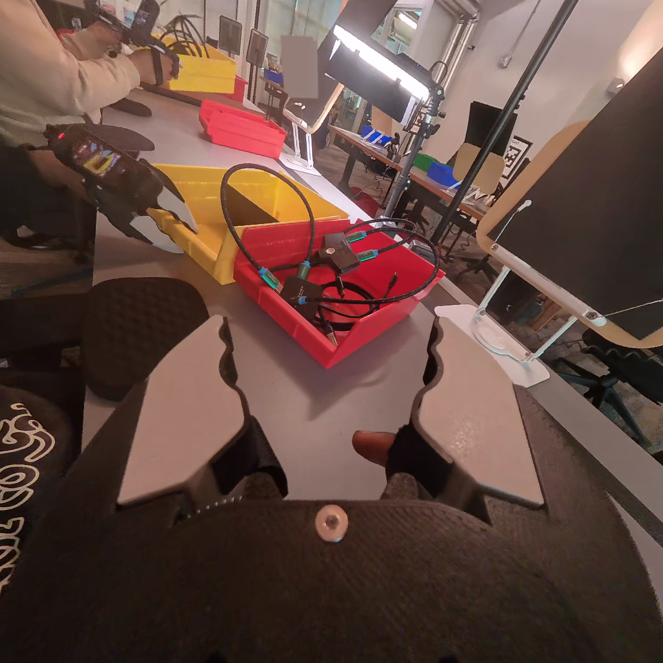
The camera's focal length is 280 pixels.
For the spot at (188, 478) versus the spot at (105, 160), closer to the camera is the spot at (188, 478).
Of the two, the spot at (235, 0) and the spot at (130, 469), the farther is the spot at (235, 0).
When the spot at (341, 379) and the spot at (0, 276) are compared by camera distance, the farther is the spot at (0, 276).
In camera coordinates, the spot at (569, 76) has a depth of 354.9 centimeters.
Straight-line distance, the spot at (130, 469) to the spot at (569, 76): 570.1 centimeters.
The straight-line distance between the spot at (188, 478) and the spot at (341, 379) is 32.1 centimeters.
